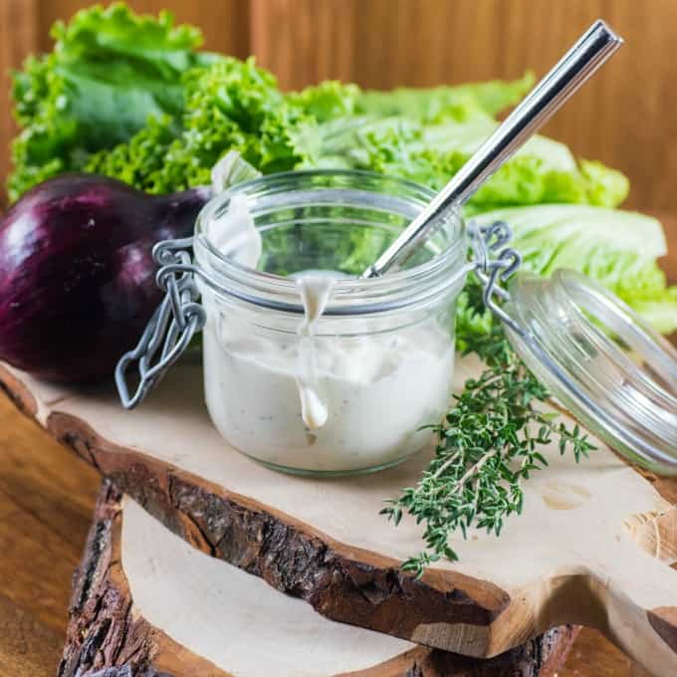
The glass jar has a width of 9 cm.
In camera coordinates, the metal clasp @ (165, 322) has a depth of 55 cm.
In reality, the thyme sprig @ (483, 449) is 5 cm wide.
